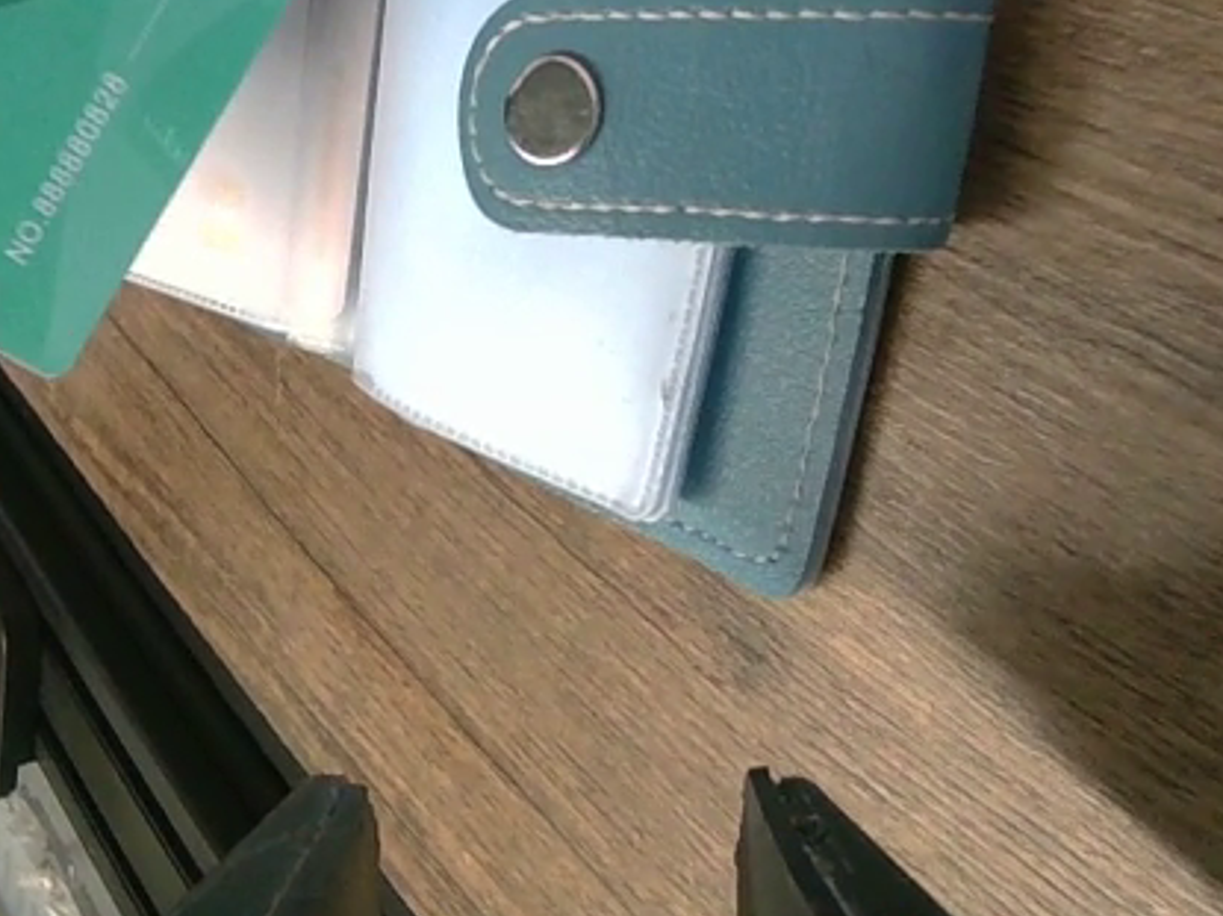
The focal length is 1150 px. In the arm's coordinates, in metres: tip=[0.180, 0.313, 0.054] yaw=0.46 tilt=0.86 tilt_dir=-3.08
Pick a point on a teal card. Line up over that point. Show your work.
Teal card: at (75, 19)
Going straight down, the gripper lands at: (843, 715)
Error right in the image ~ -0.075 m
Error up in the image ~ 0.077 m
Image right, in the arm's axes = (cos(yaw), sin(yaw)) = (cos(0.46), sin(0.46)) = (0.896, 0.444)
Image up, in the arm's axes = (-sin(yaw), cos(yaw)) = (-0.444, 0.896)
Move = error right * image right + error up * image up = -0.075 * (0.896, 0.444) + 0.077 * (-0.444, 0.896) = (-0.101, 0.036) m
Goal = tip + move = (0.180, 0.313) + (-0.101, 0.036) = (0.079, 0.349) m
Distance to move = sqrt((-0.101)**2 + 0.036**2) = 0.107 m
Already lined up (within 0.02 m)? 0.107 >= 0.02, so no
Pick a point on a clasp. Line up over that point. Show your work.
Clasp: at (723, 113)
Going straight down, the gripper lands at: (843, 715)
Error right in the image ~ 0.002 m
Error up in the image ~ 0.060 m
Image right, in the arm's axes = (cos(yaw), sin(yaw)) = (cos(0.46), sin(0.46)) = (0.896, 0.444)
Image up, in the arm's axes = (-sin(yaw), cos(yaw)) = (-0.444, 0.896)
Move = error right * image right + error up * image up = 0.002 * (0.896, 0.444) + 0.060 * (-0.444, 0.896) = (-0.025, 0.055) m
Goal = tip + move = (0.180, 0.313) + (-0.025, 0.055) = (0.155, 0.368) m
Distance to move = sqrt((-0.025)**2 + 0.055**2) = 0.060 m
Already lined up (within 0.02 m)? 0.060 >= 0.02, so no
